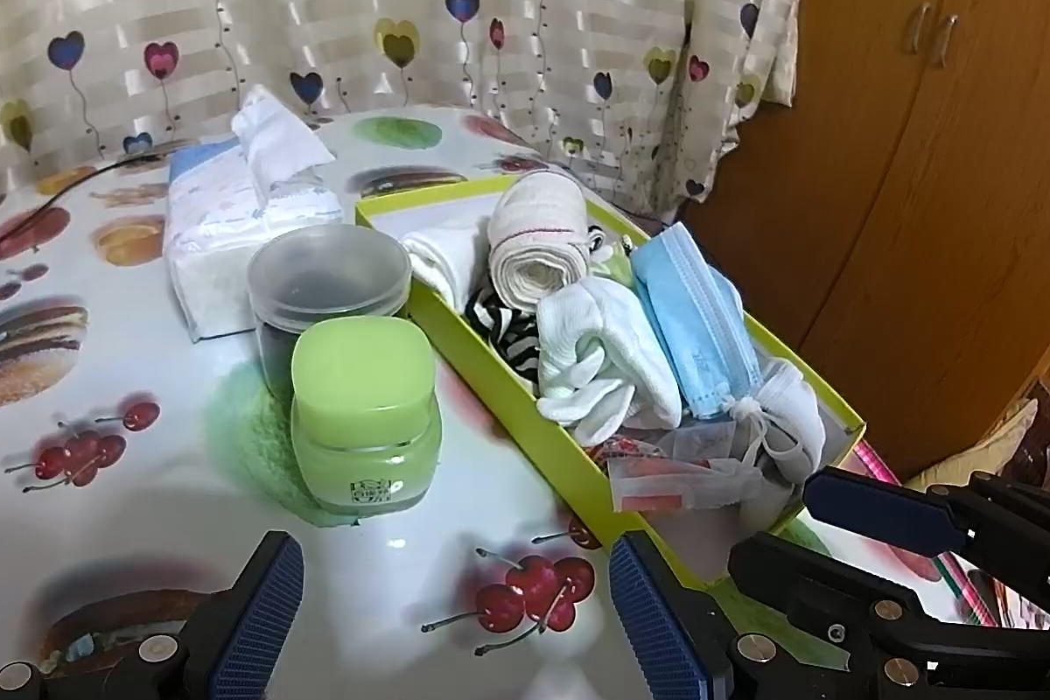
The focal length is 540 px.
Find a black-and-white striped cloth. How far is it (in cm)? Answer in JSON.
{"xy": [507, 330], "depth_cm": 24.2}
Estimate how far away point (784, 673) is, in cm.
6.3
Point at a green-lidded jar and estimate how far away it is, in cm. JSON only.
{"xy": [366, 416], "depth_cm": 16.4}
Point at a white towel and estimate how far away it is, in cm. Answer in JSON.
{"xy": [604, 369], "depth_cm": 20.3}
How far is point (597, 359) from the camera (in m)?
0.199
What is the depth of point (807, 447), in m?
0.190
